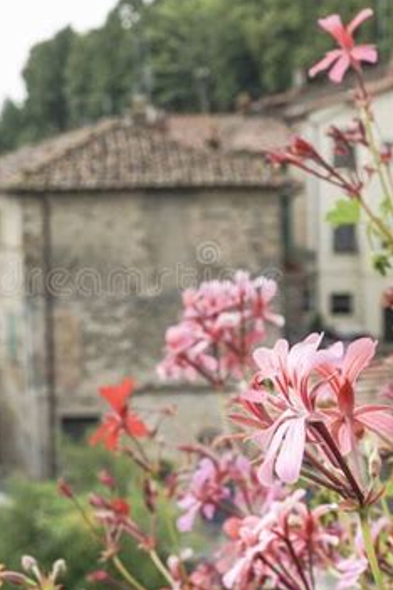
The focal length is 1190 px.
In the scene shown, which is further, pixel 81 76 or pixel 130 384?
pixel 81 76

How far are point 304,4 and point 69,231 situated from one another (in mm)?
39616

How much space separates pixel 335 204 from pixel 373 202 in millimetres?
13933

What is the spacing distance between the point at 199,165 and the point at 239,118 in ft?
50.0

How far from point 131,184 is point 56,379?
10.8ft

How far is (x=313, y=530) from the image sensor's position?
98.3 inches

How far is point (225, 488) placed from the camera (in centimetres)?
306

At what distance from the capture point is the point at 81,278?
728 inches

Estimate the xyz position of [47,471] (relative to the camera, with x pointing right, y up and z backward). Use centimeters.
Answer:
(-233, -276, -1858)

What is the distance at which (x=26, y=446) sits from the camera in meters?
19.7

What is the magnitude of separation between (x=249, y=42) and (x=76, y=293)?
37.9m

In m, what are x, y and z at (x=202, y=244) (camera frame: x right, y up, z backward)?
(0.09, 0.79, -18.68)

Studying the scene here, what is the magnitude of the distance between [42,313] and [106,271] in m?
1.21

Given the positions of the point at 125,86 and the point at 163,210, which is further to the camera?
the point at 125,86

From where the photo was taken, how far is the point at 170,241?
1866 cm

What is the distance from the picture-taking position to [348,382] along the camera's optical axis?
4.76 feet

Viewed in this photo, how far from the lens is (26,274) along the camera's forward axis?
18.5 m

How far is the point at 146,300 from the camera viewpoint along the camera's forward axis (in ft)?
61.2

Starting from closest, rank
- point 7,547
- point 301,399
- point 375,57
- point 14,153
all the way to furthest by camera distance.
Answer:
point 301,399 → point 375,57 → point 7,547 → point 14,153

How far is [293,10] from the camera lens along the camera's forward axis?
53.8 m

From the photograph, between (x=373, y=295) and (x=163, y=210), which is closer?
(x=163, y=210)

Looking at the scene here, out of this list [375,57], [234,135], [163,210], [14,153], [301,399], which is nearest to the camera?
[301,399]

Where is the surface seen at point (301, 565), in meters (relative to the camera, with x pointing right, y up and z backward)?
(0.21, -0.55, -2.42)
